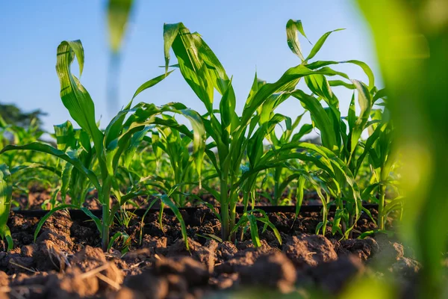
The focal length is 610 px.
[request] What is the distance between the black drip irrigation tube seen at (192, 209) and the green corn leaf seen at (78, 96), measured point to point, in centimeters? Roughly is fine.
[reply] It's about 51 centimeters.
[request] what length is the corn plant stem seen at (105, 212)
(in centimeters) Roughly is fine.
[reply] Around 15 centimeters long.
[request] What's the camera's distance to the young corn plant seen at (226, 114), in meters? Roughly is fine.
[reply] The camera is 1.29 meters from the young corn plant seen at (226, 114).
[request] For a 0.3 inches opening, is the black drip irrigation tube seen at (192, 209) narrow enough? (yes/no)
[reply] no
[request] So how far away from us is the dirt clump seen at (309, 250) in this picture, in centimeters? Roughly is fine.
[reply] About 111 centimeters.
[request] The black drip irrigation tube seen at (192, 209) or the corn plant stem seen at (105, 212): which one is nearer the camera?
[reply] The closer one is the corn plant stem.
